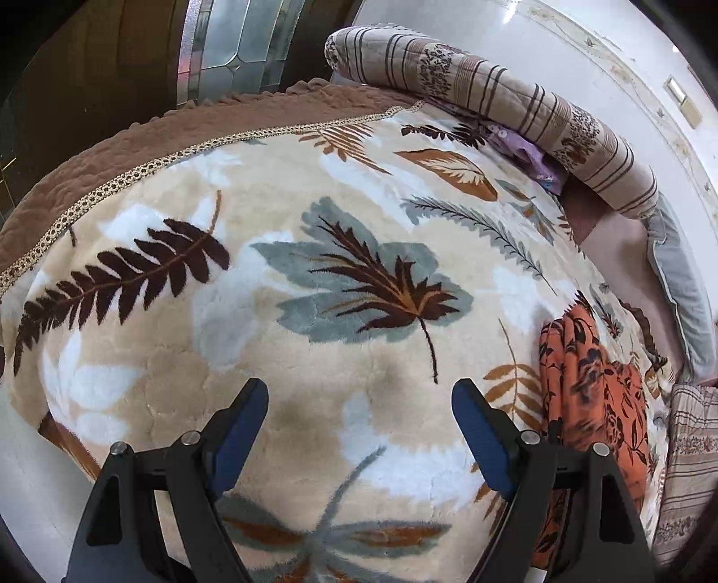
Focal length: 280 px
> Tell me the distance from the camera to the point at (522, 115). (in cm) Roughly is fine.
Approx. 33 cm.
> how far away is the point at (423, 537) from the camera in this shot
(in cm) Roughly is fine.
Approx. 11 cm.
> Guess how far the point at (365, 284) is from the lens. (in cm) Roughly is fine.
Approx. 18 cm.
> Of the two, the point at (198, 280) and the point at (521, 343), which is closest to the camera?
The point at (198, 280).
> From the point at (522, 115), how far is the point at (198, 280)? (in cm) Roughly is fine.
Approx. 53 cm.
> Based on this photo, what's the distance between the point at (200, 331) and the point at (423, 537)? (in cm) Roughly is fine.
Approx. 17 cm.
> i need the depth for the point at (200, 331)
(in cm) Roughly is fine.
Approx. 13 cm.
